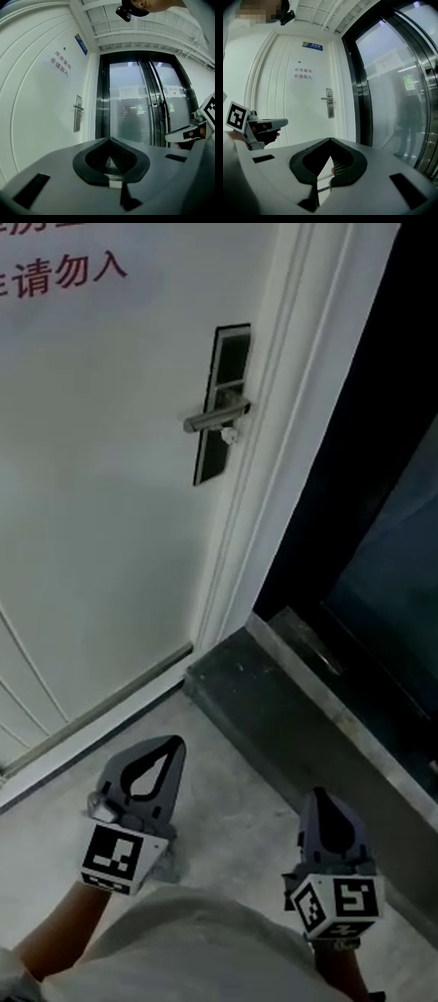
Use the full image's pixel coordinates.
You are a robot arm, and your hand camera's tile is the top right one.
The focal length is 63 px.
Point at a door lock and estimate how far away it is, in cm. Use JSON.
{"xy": [328, 109], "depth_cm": 69.6}
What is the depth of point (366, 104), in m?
0.797
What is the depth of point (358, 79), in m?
0.846
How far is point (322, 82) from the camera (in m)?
0.697
